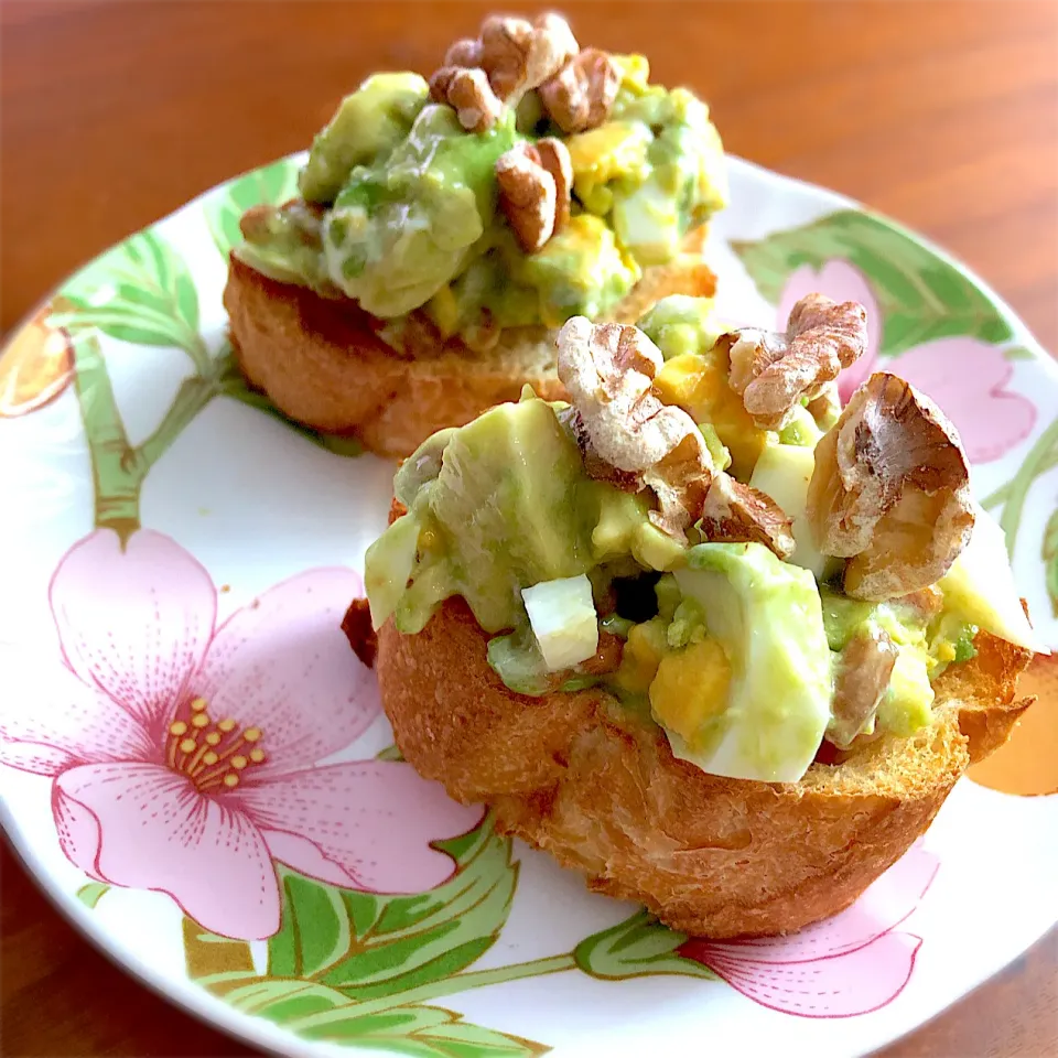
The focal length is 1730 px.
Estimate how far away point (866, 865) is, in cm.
21.6
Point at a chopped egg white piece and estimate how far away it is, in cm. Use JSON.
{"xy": [563, 621], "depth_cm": 20.1}
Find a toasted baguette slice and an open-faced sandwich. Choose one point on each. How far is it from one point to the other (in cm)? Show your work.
Toasted baguette slice: pixel (668, 801), depth ≈ 21.0 cm
Open-faced sandwich: pixel (699, 621), depth ≈ 20.1 cm
Gap in the image plane ≈ 2.3 cm
Depth gap = 21.0 − 20.1 = 0.9 cm
Total distance = √(gap in the image plane² + depth gap²) = √(2.3² + 0.9²) = 2.5 cm
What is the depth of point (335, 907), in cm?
21.8
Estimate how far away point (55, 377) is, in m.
0.273
